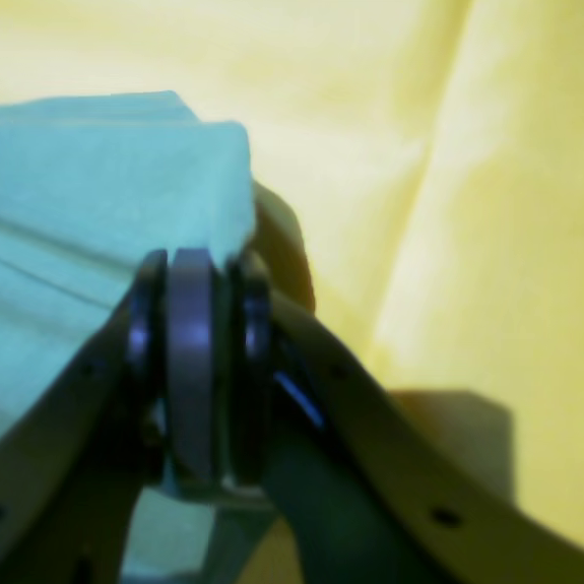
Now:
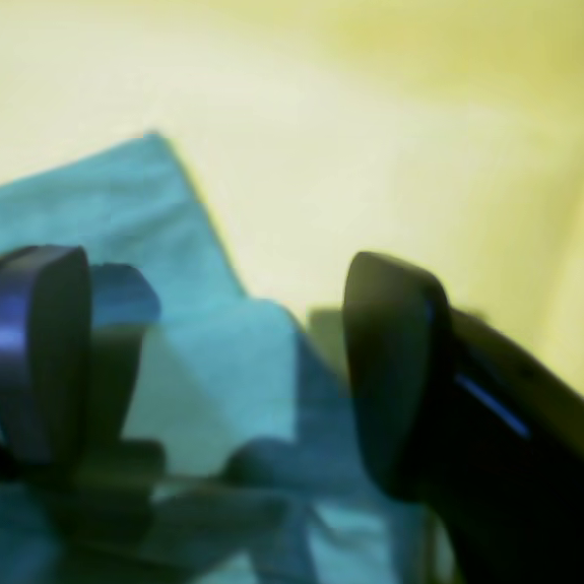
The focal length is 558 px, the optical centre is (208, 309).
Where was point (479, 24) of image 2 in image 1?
[358, 70]
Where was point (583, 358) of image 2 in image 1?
[420, 326]
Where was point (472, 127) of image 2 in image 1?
[346, 146]
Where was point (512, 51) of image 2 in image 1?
[381, 91]
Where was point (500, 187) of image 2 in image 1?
[364, 191]
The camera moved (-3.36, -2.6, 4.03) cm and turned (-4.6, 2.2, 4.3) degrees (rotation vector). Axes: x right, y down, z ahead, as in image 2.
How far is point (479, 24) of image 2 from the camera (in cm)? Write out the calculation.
Same point in image 1: (358, 70)
Lens distortion: small
Without the rotation = (358, 70) rotated by (4.6, -2.2, -4.3) degrees = (320, 7)
Disparity in x = 320 - 479 = -159 px
Pixels from centre = 320 - 208 = 112 px
Depth = (focal length × move right - pixels from centre × move ahead) / disparity = (558 × (-3.36) - 112 × 4.03) / (-159) = (-1874.88 - 451.36) / (-159) = -2326.24 / (-159) = 14.6 cm
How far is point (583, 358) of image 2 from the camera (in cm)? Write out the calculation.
Same point in image 1: (420, 326)
Lens distortion: small
Without the rotation = (420, 326) rotated by (4.6, -2.2, -4.3) degrees = (395, 266)
Disparity in x = 395 - 583 = -188 px
Pixels from centre = 395 - 208 = 187 px
Depth = (focal length × move right - pixels from centre × move ahead) / disparity = (558 × (-3.36) - 187 × 4.03) / (-188) = (-1874.88 - 753.61) / (-188) = -2628.49 / (-188) = 14.0 cm
